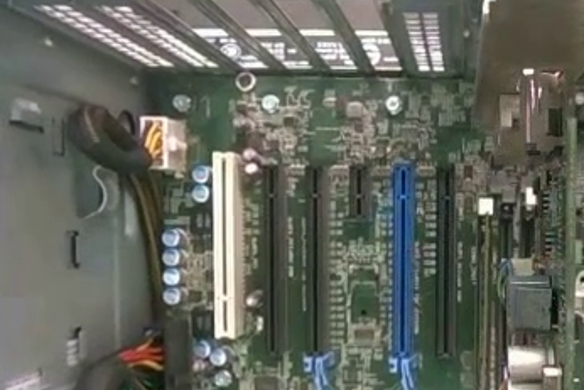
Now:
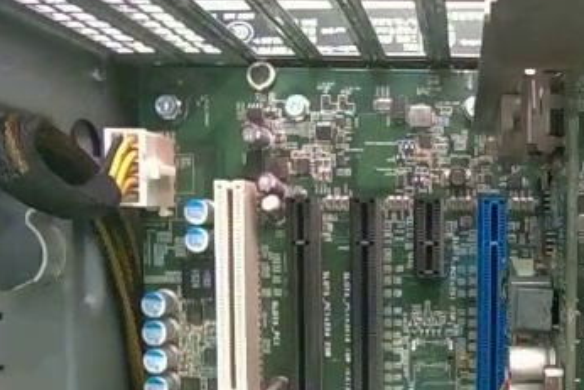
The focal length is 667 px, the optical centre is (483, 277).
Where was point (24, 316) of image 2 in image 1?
[90, 235]
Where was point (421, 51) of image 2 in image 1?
[353, 65]
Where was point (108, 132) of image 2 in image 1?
[143, 119]
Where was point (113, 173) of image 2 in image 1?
[147, 145]
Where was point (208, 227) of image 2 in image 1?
[208, 185]
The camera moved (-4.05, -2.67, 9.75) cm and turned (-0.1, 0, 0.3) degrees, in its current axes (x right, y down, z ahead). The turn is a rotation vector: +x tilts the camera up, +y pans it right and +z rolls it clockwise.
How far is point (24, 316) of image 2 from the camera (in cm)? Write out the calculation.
Match in image 1: (90, 235)
Lens distortion: too large to triangulate
Estimated depth: about 17.3 cm
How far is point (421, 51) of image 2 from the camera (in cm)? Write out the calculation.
Match in image 1: (353, 65)
Lens distortion: small
With the camera's turn undone = (353, 65) rotated by (0.1, 0, -0.3) degrees = (352, 64)
Parallax in x = 352 - 421 = -69 px
Pixels from centre = 352 - 483 = -131 px
Depth = (focal length * move right - pixels from centre * move ahead) / parallax = (667 * (-4.05) - (-131) * 9.75) / (-69) = (-2701.35 - (-1277.25)) / (-69) = -1424.1 / (-69) = 20.6 cm
